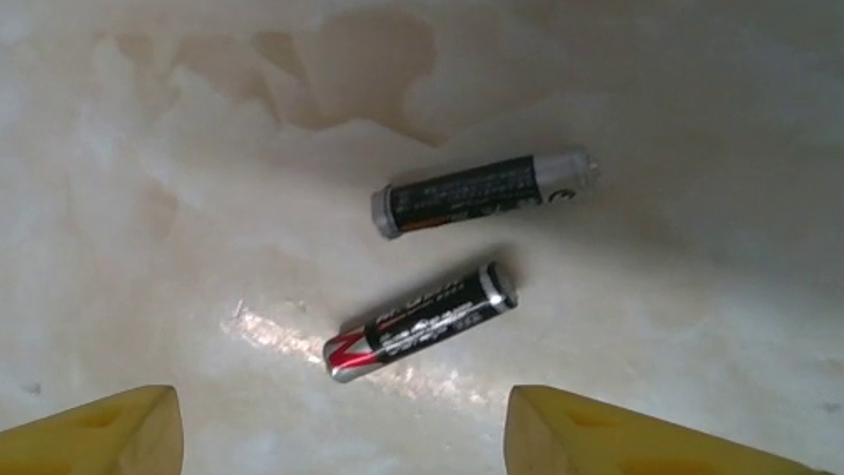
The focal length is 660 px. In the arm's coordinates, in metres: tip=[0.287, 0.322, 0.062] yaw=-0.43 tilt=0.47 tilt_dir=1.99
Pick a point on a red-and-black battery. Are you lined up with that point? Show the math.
Red-and-black battery: pixel (420, 321)
Where the gripper would land: (418, 314)
Gap right in the picture ~ 0.000 m
Gap up in the picture ~ -0.001 m
Picture right, in the arm's axes = (cos(yaw), sin(yaw)) = (cos(-0.43), sin(-0.43)) = (0.909, -0.417)
Picture up, in the arm's axes = (-sin(yaw), cos(yaw)) = (0.417, 0.909)
Move = gap right * picture right + gap up * picture up = 0.000 * (0.909, -0.417) + (-0.001) * (0.417, 0.909) = (0.000, -0.001) m
Target = tip + move = (0.287, 0.322) + (0.000, -0.001) = (0.287, 0.321) m
Length of the move = sqrt(0.000**2 + (-0.001)**2) = 0.001 m
Lined up (within 0.02 m)? 0.001 < 0.02, so yes
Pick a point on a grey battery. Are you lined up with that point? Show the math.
Grey battery: pixel (482, 191)
Where the gripper would land: (418, 314)
Gap right in the picture ~ 0.011 m
Gap up in the picture ~ 0.026 m
Picture right, in the arm's axes = (cos(yaw), sin(yaw)) = (cos(-0.43), sin(-0.43)) = (0.909, -0.417)
Picture up, in the arm's axes = (-sin(yaw), cos(yaw)) = (0.417, 0.909)
Move = gap right * picture right + gap up * picture up = 0.011 * (0.909, -0.417) + 0.026 * (0.417, 0.909) = (0.021, 0.019) m
Target = tip + move = (0.287, 0.322) + (0.021, 0.019) = (0.308, 0.341) m
Length of the move = sqrt(0.021**2 + 0.019**2) = 0.028 m
Lined up (within 0.02 m)? 0.028 >= 0.02, so no
